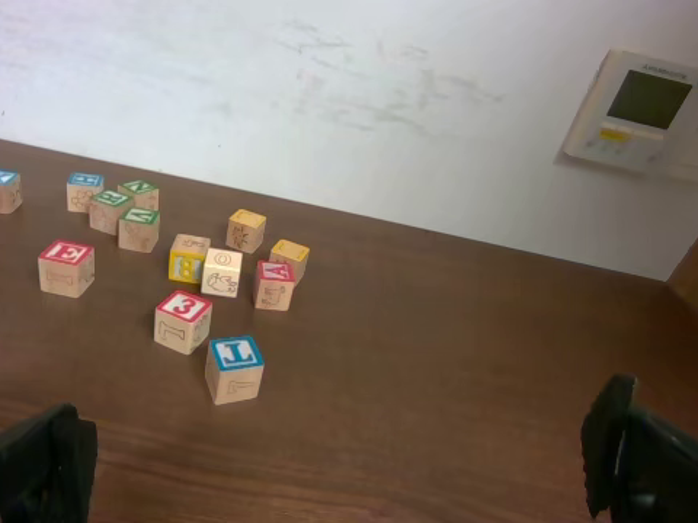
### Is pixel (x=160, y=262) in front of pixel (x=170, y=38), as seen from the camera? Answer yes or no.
yes

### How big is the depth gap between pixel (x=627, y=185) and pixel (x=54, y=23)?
approximately 126 millimetres

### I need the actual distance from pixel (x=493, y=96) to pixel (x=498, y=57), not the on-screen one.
approximately 43 millimetres

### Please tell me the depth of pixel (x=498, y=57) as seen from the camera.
approximately 544 millimetres

